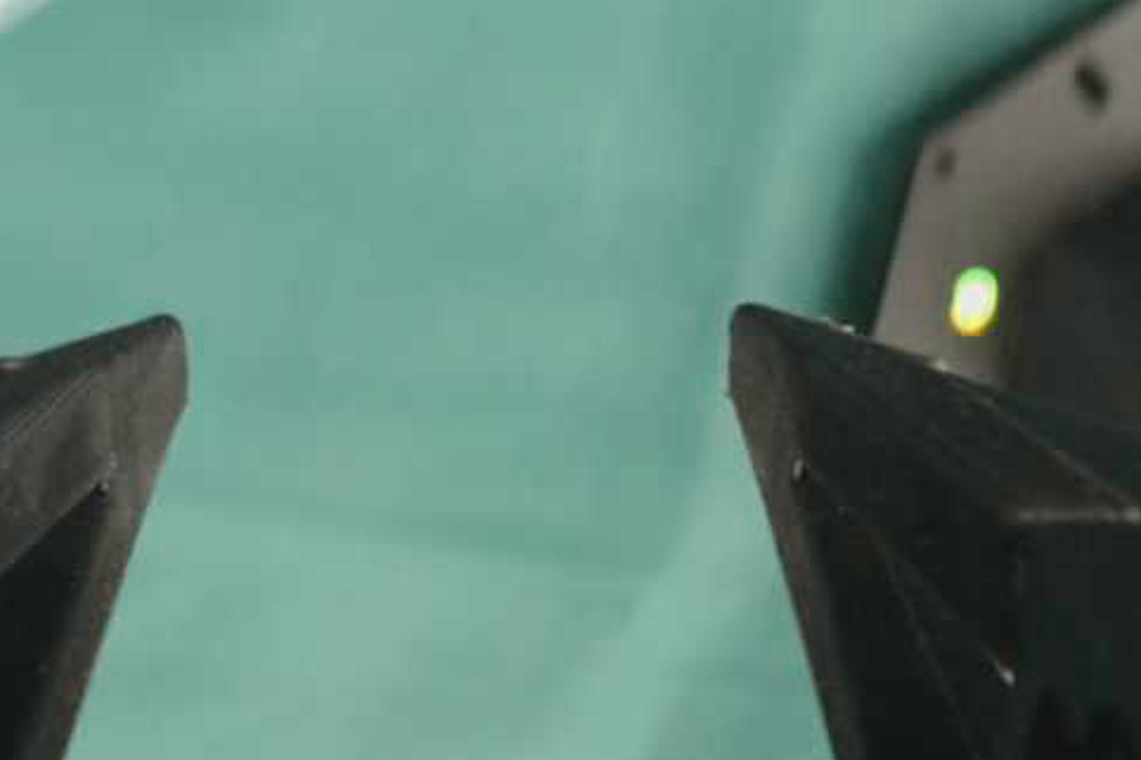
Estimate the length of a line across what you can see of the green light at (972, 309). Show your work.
Actual size ≈ 1.8 cm
Edge pixels: (972, 266), (972, 335)
Size in pixels = 335 - 266 = 69 px
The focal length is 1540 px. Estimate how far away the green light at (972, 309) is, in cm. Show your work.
Distance = focal length * actual size / size in pixels = 1540 * 1.8 / 69 = 40.2 cm
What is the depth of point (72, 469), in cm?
12.9
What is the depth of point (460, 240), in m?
0.416
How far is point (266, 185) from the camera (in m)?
0.412
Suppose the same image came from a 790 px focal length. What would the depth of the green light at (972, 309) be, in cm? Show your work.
Distance = focal length * actual size / size in pixels = 790 * 1.8 / 69 = 20.6 cm
